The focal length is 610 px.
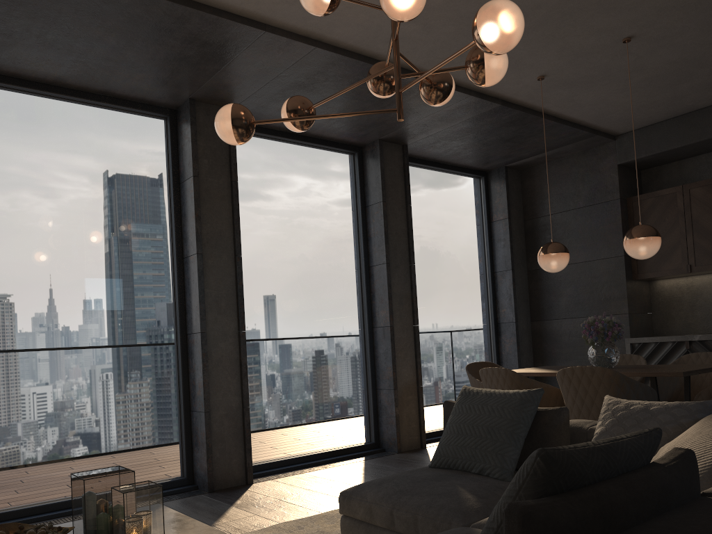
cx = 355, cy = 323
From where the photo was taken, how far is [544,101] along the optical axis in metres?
5.33

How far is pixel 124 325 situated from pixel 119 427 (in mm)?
755

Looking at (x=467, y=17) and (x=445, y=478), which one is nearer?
(x=445, y=478)

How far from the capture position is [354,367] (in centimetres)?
591

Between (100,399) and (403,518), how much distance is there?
276 cm

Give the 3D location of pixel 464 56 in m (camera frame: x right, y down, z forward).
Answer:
(0.77, -1.91, 4.40)

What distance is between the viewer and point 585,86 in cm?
505

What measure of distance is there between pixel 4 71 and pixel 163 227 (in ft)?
4.74

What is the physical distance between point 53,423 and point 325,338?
94.5 inches

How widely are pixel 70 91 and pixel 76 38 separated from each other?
0.75 metres

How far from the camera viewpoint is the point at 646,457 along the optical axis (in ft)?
5.24

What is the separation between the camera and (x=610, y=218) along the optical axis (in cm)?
644

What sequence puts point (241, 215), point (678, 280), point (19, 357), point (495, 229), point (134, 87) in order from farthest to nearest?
point (495, 229) > point (678, 280) > point (241, 215) > point (134, 87) > point (19, 357)

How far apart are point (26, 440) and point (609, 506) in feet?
12.9

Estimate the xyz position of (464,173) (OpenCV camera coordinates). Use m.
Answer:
(1.24, -1.72, 7.05)

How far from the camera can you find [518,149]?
6.48m

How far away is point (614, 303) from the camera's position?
21.1ft

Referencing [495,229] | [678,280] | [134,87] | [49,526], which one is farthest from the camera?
[495,229]

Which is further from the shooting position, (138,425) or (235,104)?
(138,425)

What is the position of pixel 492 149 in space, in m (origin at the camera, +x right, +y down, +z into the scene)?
(1.43, -1.82, 6.45)

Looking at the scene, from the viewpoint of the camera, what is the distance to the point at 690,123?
19.0 ft

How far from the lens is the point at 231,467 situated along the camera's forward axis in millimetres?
4753

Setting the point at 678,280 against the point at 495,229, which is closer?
the point at 678,280
